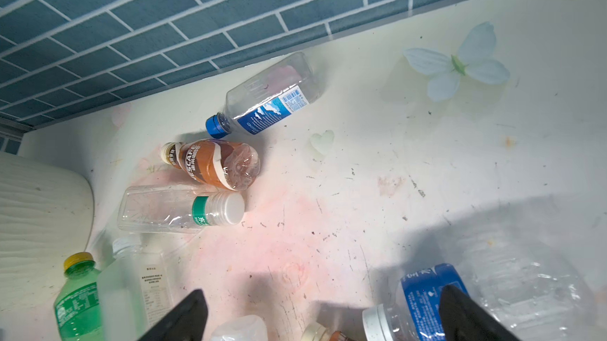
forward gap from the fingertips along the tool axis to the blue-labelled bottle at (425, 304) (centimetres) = 5.7
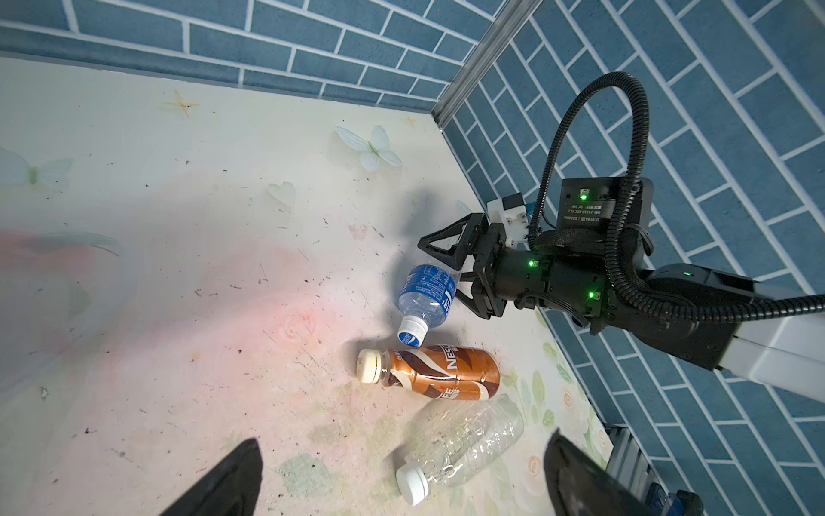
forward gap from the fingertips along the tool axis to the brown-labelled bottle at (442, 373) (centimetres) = 18.5
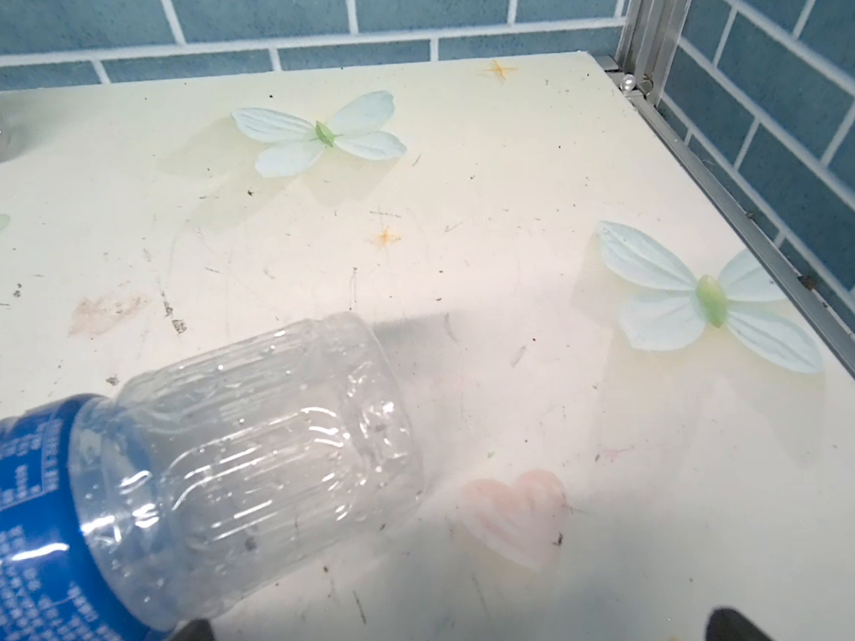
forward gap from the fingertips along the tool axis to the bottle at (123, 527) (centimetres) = 1.8
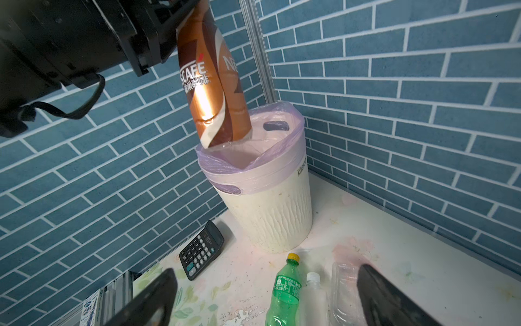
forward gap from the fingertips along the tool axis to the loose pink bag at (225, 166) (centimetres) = 26.6
